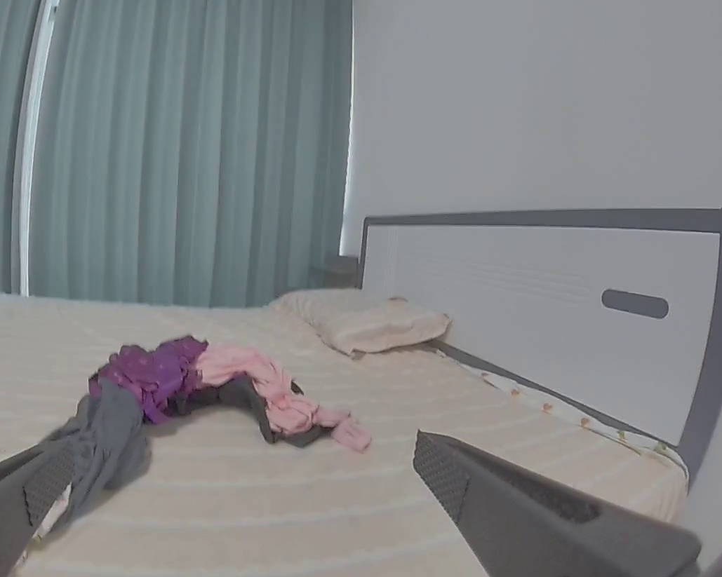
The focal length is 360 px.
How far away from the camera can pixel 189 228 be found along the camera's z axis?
5.591 feet

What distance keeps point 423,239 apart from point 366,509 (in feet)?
3.52

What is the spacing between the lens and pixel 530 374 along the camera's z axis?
951mm

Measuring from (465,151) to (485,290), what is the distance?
1.542 ft

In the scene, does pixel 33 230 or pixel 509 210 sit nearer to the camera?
pixel 509 210

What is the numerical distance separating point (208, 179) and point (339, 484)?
165.4 cm

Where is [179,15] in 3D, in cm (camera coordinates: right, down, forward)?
(-85.8, -147.5, 145.4)

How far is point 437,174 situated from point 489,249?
39.5cm

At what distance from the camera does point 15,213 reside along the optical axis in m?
1.21

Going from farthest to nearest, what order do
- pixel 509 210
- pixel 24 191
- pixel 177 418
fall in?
1. pixel 24 191
2. pixel 509 210
3. pixel 177 418

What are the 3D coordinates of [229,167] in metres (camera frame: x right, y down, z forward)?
(-0.662, -0.637, 1.750)

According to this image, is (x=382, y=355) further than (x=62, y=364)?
Yes

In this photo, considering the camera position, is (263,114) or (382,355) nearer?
(382,355)

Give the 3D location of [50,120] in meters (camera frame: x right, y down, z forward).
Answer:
(-1.487, -0.855, 1.235)

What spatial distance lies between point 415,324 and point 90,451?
39.30 inches

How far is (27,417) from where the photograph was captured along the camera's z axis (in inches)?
16.29

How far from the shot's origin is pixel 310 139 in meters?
1.93

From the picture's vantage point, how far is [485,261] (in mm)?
1124

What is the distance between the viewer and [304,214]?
6.574 ft

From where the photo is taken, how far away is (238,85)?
1.69m

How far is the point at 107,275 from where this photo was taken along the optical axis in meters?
1.53

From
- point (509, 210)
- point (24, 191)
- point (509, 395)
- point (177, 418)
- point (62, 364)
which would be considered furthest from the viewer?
point (24, 191)

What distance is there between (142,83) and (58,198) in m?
0.75
